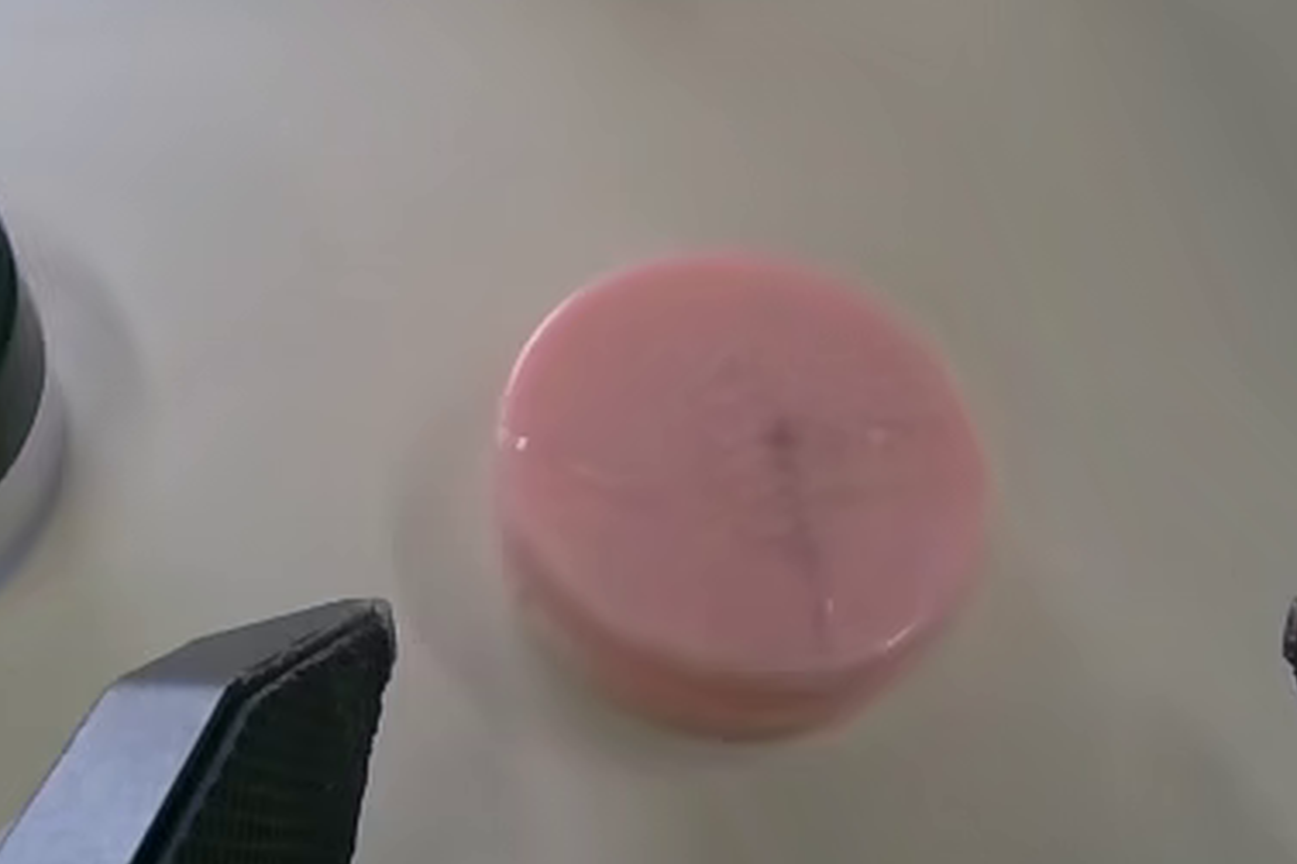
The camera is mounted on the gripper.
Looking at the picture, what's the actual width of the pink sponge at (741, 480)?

Around 0.05 metres.

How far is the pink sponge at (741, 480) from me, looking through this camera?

Around 0.14 metres.

